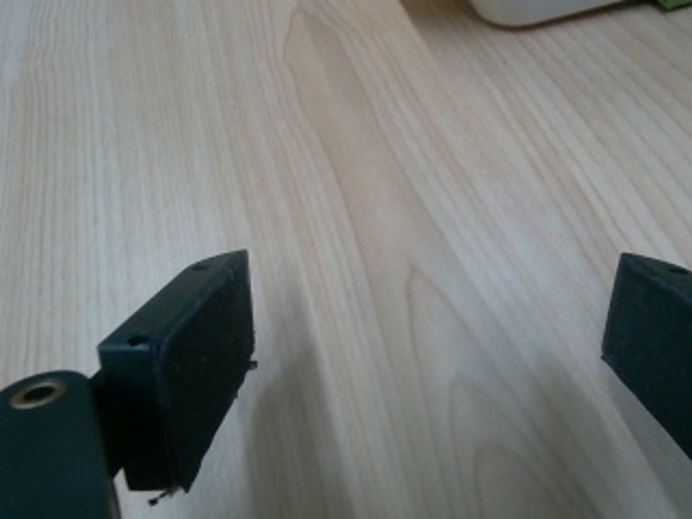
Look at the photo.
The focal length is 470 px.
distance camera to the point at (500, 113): 6 in
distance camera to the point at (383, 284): 5 in
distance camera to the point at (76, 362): 5 in
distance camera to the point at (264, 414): 4 in
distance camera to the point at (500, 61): 7 in
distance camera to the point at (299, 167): 6 in
